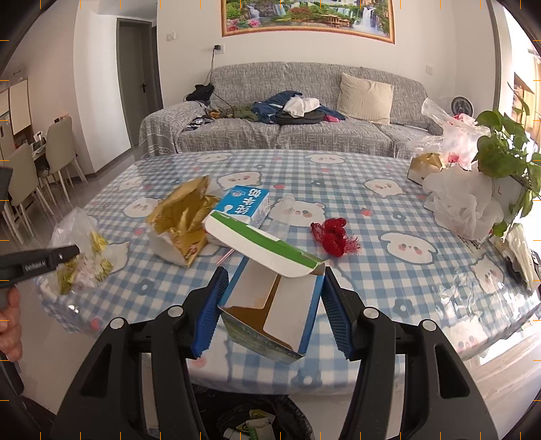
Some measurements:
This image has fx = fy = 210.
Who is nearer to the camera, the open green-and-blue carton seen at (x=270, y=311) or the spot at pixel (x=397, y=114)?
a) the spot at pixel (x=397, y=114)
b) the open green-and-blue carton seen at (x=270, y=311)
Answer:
b) the open green-and-blue carton seen at (x=270, y=311)
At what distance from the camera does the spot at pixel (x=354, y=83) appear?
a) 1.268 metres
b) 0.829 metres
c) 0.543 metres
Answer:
a) 1.268 metres
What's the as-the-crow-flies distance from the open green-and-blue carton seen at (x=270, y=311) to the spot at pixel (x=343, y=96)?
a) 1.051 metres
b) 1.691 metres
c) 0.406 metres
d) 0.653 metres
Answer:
b) 1.691 metres
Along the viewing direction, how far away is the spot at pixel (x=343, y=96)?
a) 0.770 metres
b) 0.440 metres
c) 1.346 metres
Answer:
c) 1.346 metres
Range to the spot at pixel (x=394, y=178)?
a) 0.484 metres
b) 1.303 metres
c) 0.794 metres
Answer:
a) 0.484 metres
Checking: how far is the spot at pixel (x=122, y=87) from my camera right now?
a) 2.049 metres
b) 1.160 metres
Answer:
a) 2.049 metres
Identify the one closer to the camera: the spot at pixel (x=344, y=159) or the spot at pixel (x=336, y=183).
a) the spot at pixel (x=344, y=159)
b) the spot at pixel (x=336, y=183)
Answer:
b) the spot at pixel (x=336, y=183)
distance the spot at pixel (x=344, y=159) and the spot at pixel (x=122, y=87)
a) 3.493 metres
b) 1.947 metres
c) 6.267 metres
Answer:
a) 3.493 metres
